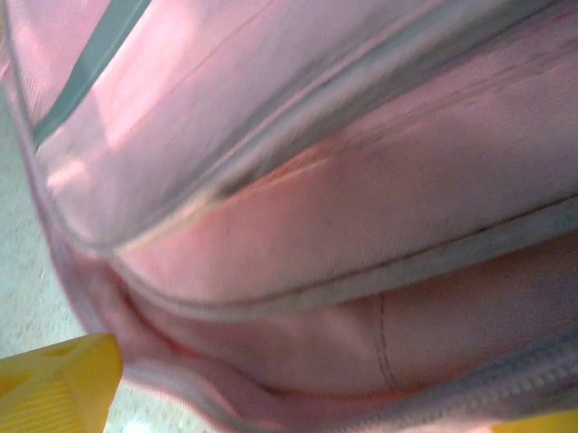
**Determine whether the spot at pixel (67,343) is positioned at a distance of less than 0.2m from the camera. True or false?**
true

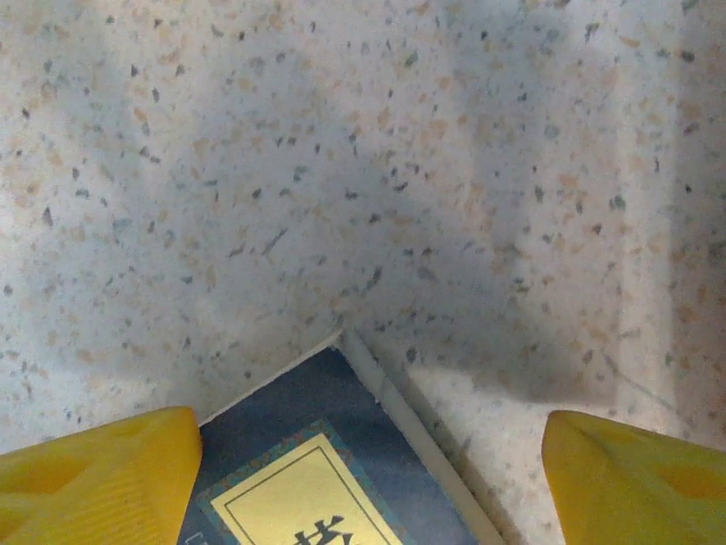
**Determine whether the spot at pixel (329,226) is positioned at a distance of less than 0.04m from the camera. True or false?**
false

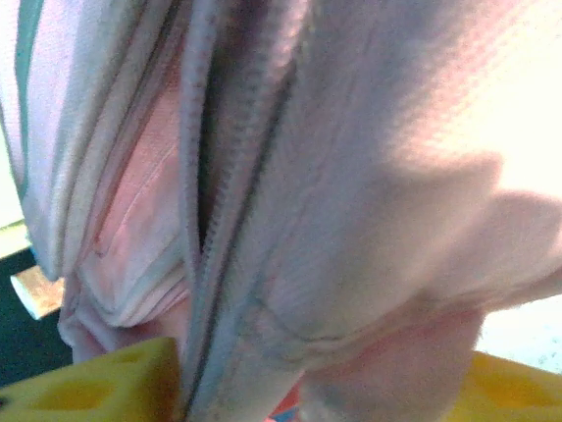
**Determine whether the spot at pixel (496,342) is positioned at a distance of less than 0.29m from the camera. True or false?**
true

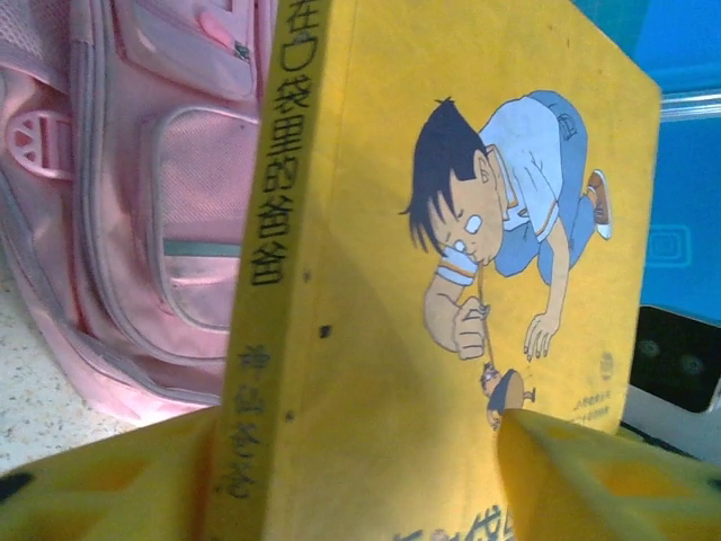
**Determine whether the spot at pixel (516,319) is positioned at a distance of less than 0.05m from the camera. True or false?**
false

